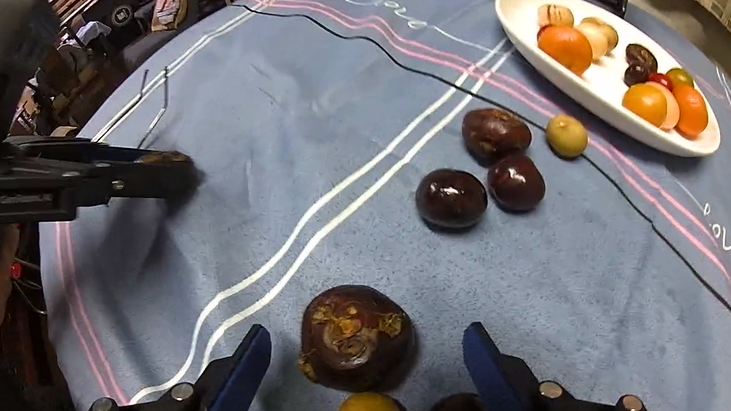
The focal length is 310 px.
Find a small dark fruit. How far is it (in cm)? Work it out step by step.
Location: (356, 335)
Edge pixels: (302, 333), (411, 343)
Size in pixels = √((411 - 302)² + (343 - 333)²) = 109 px
Real size ≈ 4.4 cm
Distance from the camera = focal length · real size / size in pixels = 310 · 4.4 / 109 = 12.5 cm
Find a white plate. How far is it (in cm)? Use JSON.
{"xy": [601, 87], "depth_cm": 18.5}
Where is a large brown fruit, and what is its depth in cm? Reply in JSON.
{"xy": [491, 131], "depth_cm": 15.3}
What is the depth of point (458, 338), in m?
0.130
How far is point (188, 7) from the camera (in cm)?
119.7
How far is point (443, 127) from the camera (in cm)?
18.5
